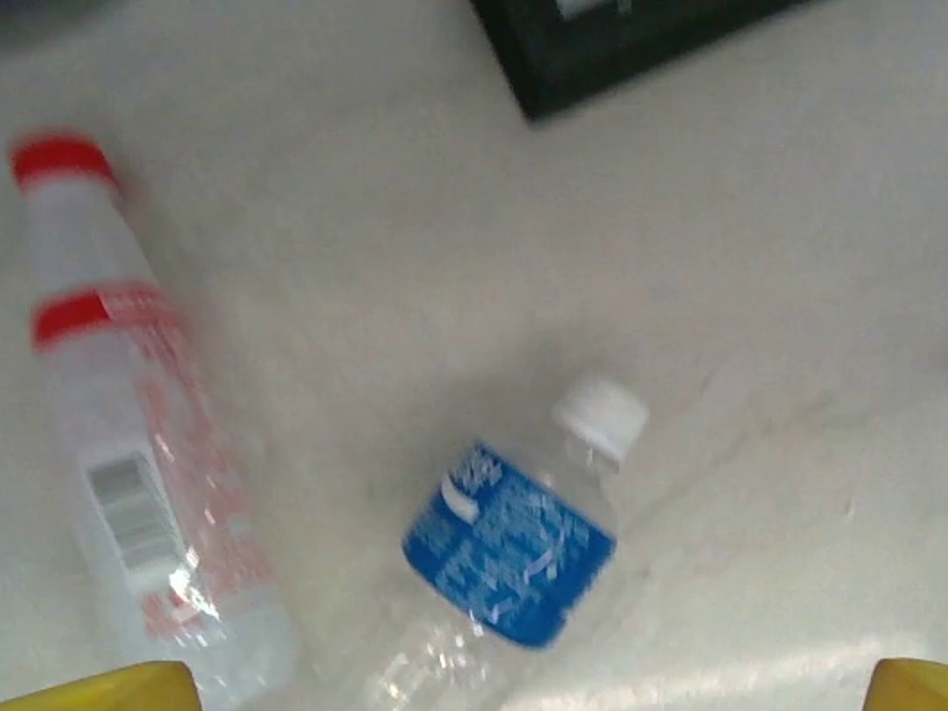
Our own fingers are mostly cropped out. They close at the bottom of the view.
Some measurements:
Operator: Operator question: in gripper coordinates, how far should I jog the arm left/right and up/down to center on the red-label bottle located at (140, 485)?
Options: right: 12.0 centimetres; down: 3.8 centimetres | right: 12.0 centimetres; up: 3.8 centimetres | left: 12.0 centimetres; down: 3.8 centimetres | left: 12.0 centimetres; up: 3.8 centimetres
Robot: left: 12.0 centimetres; down: 3.8 centimetres
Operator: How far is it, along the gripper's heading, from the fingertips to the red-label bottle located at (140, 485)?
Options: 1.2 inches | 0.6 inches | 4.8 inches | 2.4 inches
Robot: 4.8 inches
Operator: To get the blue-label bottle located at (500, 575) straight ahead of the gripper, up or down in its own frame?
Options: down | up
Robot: down
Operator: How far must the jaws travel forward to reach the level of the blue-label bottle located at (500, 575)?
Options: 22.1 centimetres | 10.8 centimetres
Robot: 10.8 centimetres
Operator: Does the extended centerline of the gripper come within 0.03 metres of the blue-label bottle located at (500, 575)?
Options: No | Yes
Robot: No
